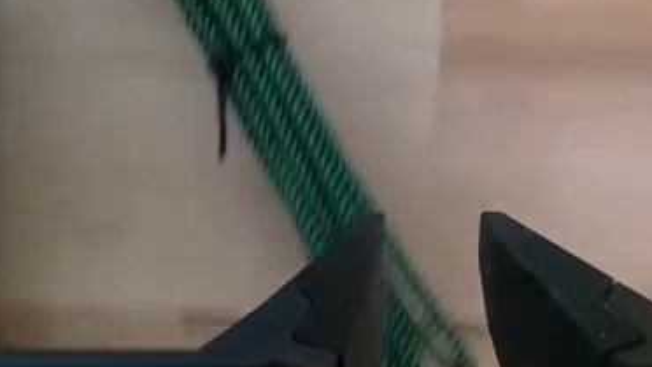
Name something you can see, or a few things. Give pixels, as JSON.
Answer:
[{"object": "bundled green braided cable", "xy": [232, 85]}]

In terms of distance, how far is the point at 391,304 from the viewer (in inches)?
5.87

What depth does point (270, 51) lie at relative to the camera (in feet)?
0.450

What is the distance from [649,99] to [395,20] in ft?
0.246

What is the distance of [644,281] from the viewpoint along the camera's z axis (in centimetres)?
15.7

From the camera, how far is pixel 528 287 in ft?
0.253

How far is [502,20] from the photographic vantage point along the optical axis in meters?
0.145

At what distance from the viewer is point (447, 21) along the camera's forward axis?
0.145 m

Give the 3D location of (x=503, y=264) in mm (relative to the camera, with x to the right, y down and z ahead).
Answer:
(28, 13, 87)

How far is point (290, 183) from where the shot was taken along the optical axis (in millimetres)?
142

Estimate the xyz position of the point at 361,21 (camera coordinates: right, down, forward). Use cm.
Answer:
(0.9, -4.2, 14.5)

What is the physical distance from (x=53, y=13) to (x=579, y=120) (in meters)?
0.139

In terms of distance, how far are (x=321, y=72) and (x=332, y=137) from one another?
0.059ft

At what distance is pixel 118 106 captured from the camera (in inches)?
5.83

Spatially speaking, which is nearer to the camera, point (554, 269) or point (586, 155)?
point (554, 269)

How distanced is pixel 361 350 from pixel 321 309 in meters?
0.010

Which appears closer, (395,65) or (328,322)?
(328,322)
